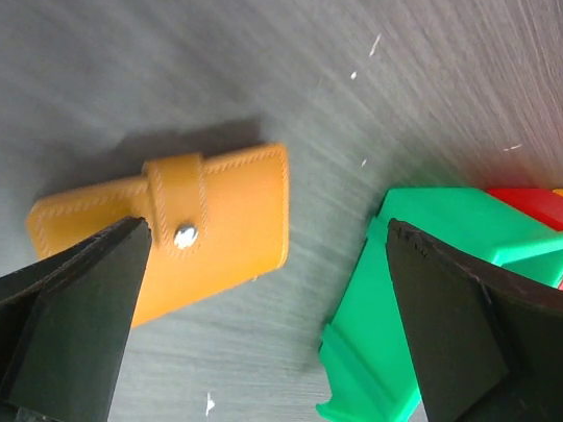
What's the actual width across the strap at 175,198? 20 mm
How long is the strap at 175,198 in actual size? 41 mm
Let me know the depth of the strap at 175,198. 158 mm
